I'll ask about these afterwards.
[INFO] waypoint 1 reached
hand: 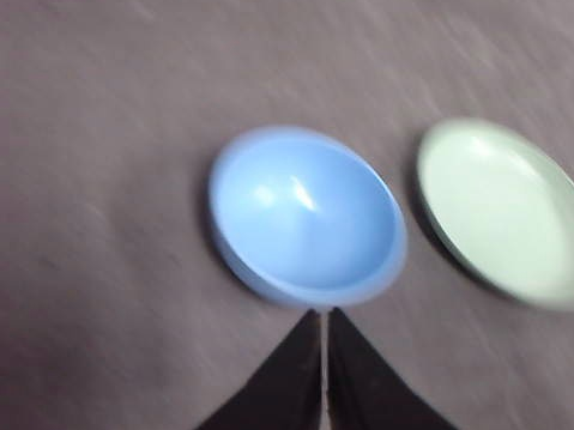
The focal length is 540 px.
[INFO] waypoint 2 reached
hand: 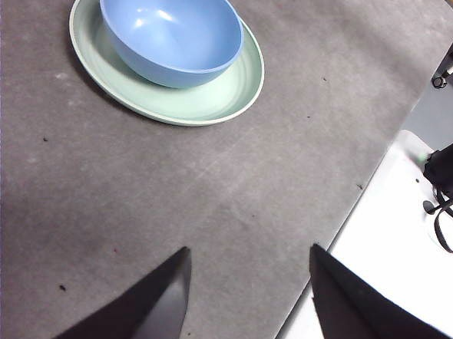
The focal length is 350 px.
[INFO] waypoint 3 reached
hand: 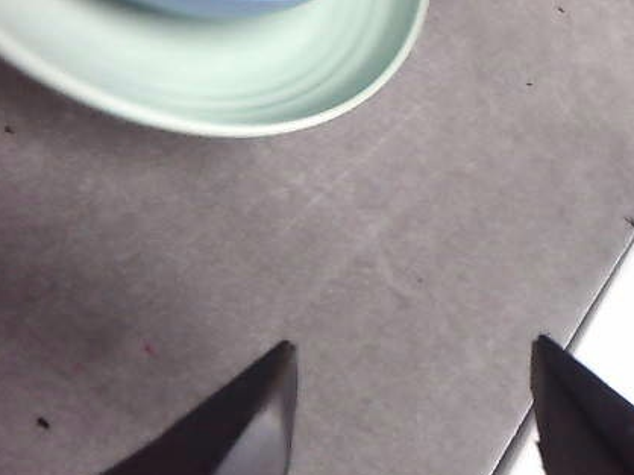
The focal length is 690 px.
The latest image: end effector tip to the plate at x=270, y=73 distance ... 228mm
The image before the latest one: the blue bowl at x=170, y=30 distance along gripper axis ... 328mm
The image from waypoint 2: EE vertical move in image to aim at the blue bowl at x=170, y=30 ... up
